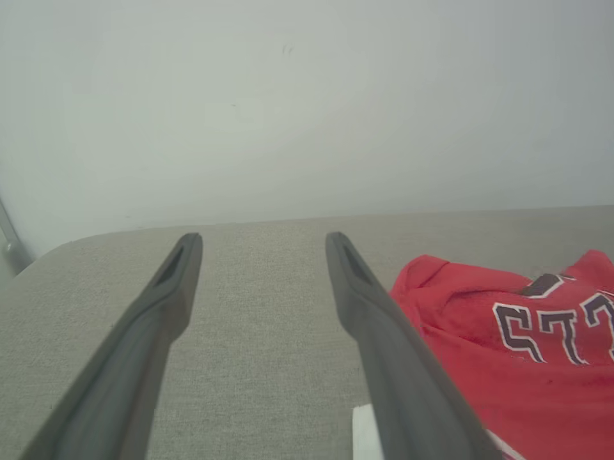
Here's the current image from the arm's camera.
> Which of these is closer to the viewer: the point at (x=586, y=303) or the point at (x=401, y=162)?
Closer: the point at (x=586, y=303)
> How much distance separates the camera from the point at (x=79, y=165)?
About 23.4 inches.
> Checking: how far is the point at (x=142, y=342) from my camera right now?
It's roughly 2.6 inches from the lens.
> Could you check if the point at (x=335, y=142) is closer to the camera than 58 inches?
yes
